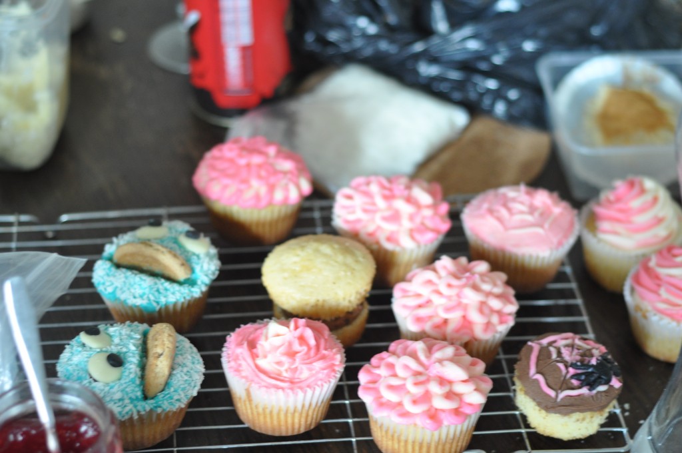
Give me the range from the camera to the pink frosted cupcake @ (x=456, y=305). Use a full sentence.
The pink frosted cupcake @ (x=456, y=305) appears at a camera distance of 668 millimeters.
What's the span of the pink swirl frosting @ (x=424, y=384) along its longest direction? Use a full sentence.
End to end, the pink swirl frosting @ (x=424, y=384) spans about 65 millimeters.
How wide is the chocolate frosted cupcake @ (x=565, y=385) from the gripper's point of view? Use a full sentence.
Side to side, the width of the chocolate frosted cupcake @ (x=565, y=385) is about 56 millimeters.
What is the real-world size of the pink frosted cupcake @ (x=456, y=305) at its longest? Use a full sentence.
Based on the photo, the length of the pink frosted cupcake @ (x=456, y=305) is estimated at 67 millimeters.
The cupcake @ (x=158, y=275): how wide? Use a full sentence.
Side to side, the width of the cupcake @ (x=158, y=275) is about 70 millimeters.
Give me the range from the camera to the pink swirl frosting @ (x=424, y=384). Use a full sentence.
The camera is separated from the pink swirl frosting @ (x=424, y=384) by 616 millimeters.
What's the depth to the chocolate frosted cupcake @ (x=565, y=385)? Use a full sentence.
In this image, the depth of the chocolate frosted cupcake @ (x=565, y=385) is roughly 638 millimeters.
